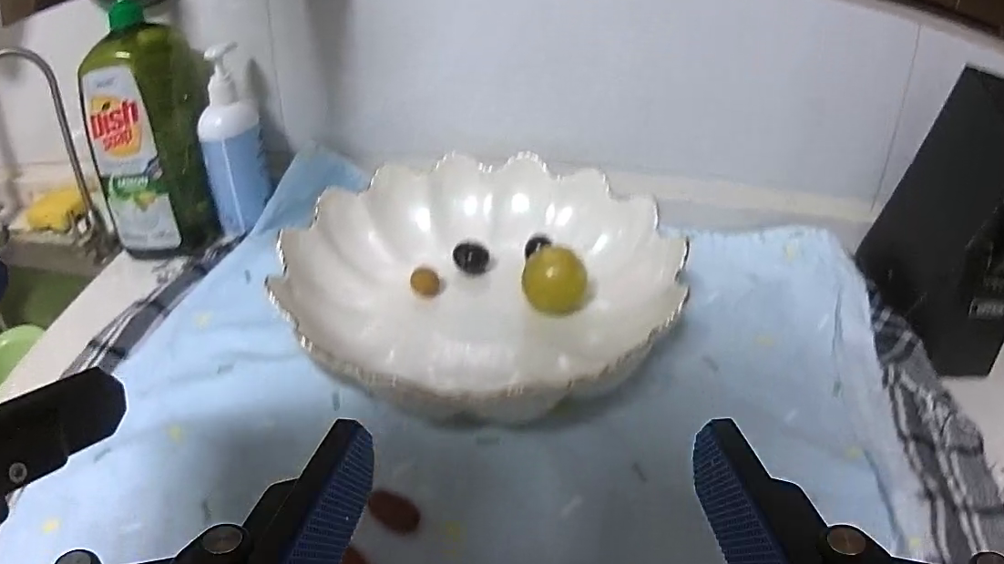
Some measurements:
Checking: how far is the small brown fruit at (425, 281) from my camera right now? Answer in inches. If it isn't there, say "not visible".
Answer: Looks like 16.4 inches.
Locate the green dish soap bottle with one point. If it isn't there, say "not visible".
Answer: (148, 138)
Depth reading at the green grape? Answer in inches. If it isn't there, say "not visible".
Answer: Roughly 15.5 inches from the viewpoint.
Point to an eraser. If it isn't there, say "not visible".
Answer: not visible
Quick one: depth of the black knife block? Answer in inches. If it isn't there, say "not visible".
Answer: That's 12.2 inches.
